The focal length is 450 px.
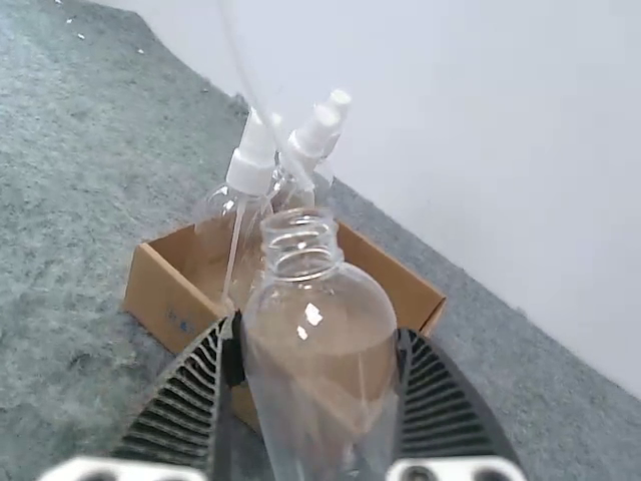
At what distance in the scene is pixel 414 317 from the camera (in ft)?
1.145

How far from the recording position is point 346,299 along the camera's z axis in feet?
0.388

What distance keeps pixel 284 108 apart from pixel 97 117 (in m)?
0.208

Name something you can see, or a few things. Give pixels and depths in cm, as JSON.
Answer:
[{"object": "bottle", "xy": [321, 291], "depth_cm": 11.8}, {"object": "cardboard box", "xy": [161, 291], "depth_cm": 25.1}, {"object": "bench", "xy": [60, 150], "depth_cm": 37.4}]

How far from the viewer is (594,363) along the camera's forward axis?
43.7 centimetres

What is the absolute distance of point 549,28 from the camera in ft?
1.248

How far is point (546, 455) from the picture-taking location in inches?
12.82

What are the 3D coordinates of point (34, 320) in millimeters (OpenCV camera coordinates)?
(-165, 44, 253)

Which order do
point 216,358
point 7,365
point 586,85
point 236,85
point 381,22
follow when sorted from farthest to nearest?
point 236,85 > point 381,22 > point 586,85 > point 7,365 > point 216,358

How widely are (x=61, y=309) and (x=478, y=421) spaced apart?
0.844 feet

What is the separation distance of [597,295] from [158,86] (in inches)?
20.36

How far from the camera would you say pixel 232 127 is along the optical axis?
1.733ft

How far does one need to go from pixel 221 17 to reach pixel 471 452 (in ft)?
1.958

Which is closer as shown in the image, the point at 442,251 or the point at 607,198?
the point at 607,198

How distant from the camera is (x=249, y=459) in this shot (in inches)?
9.57

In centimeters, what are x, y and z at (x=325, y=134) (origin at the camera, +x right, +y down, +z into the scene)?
(-0.3, -6.1, 25.7)

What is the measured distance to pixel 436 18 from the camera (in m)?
0.426

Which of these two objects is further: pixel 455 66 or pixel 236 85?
pixel 236 85
